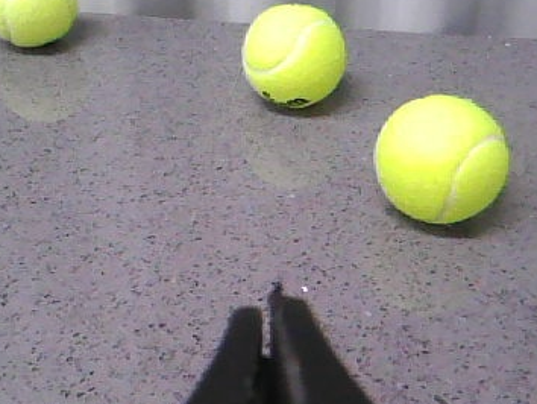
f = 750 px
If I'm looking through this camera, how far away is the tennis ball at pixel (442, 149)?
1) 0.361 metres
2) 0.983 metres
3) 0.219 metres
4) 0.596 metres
1)

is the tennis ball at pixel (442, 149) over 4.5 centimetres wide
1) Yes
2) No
1)

